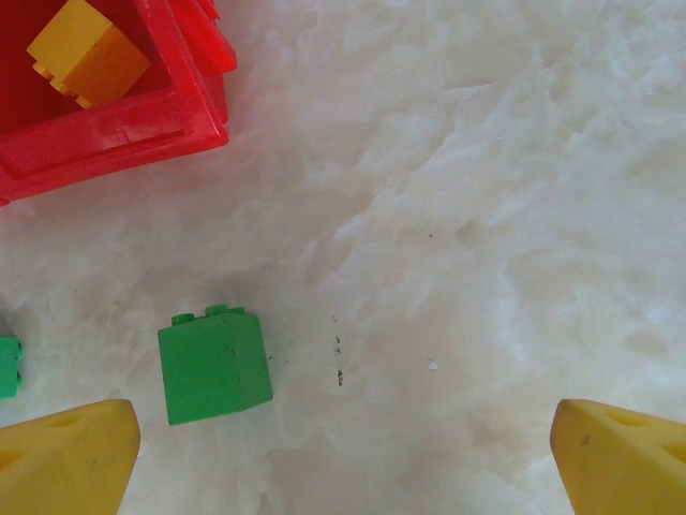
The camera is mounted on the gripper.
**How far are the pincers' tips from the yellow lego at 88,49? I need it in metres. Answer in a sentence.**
The yellow lego at 88,49 lies roughly 0.215 m from the fingertips.

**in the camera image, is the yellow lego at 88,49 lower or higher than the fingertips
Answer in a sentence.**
In the camera image, the yellow lego at 88,49 appears higher than the fingertips.

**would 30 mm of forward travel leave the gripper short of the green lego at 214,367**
yes

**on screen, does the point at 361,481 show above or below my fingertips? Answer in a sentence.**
The point at 361,481 appears below the fingertips in the 2D image.

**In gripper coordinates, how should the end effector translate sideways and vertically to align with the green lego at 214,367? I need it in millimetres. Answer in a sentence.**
Aligning the claw with the green lego at 214,367 in the tool frame takes 50 mm to the left and 35 mm down.

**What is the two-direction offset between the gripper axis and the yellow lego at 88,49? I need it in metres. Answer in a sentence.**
To center the yellow lego at 88,49 on the tool axis, the gripper moves 0.123 m to the left and 0.077 m up.

